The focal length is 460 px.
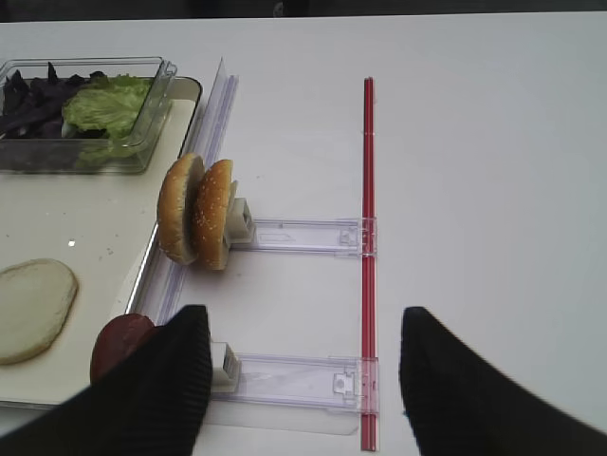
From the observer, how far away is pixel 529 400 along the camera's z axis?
0.07 metres

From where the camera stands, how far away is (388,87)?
1.757 feet

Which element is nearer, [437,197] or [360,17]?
[437,197]

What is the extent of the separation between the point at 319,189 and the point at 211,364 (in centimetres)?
36.6

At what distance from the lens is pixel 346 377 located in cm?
33.7

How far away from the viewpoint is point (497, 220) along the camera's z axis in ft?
1.35

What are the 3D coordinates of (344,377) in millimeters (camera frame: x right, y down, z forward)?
(28, 119, 337)

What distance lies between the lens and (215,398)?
90 millimetres

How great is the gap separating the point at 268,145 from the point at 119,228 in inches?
6.67

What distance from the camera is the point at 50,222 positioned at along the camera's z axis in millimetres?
443

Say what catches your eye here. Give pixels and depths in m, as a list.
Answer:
- meat patties [119,345]: 0.304 m

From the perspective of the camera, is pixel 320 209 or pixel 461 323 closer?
pixel 461 323

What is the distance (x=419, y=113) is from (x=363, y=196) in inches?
5.24

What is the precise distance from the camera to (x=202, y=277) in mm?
396

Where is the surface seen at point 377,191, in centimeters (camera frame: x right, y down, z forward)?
(6.9, -2.1, 44.2)

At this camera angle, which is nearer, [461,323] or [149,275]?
[461,323]

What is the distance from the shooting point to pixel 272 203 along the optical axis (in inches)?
17.37

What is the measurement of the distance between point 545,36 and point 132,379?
0.64 m
